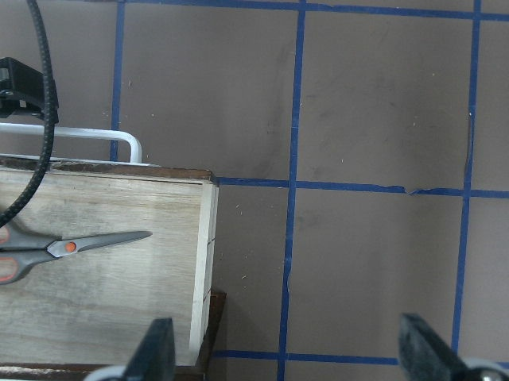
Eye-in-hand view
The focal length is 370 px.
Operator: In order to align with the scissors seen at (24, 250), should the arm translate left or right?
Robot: left
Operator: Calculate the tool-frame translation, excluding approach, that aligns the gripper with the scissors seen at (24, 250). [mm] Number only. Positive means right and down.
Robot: -249, 24
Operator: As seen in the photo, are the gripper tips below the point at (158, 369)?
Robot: no
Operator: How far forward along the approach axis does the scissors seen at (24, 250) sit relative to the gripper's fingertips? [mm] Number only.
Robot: 209
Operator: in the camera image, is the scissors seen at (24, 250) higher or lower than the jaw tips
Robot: higher
